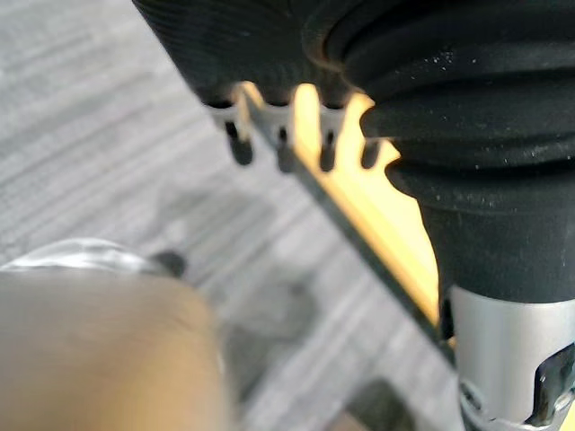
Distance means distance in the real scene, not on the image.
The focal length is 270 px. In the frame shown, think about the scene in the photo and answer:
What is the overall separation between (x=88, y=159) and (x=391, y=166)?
619mm

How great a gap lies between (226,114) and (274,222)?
0.491m

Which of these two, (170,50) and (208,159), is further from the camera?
(208,159)

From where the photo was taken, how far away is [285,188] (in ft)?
2.142

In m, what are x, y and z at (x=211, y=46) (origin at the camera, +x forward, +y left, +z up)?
(0.085, 0.026, 0.056)

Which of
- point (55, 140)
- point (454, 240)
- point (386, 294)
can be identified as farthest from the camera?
point (386, 294)

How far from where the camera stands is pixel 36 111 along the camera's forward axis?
0.503 metres

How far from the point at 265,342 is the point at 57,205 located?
0.466m

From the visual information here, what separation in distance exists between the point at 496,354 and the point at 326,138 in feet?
0.426

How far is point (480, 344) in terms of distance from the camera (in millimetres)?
84

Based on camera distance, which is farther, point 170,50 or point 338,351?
point 338,351

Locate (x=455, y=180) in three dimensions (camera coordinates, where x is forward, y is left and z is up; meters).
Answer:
(0.061, -0.036, 0.010)

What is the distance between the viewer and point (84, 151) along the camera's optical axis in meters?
0.520

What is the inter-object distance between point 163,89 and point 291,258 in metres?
0.467

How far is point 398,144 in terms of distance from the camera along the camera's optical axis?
0.250ft

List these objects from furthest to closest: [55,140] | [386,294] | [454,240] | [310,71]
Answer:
[386,294], [55,140], [310,71], [454,240]

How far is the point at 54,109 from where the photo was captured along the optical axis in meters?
0.515

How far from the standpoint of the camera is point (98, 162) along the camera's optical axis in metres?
0.526

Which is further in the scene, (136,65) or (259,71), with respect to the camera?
(136,65)

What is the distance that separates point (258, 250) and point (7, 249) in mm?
425

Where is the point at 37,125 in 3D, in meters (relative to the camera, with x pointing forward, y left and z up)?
(0.500, 0.478, 0.184)

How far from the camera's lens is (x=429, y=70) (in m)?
0.053

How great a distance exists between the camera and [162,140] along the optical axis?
575 millimetres
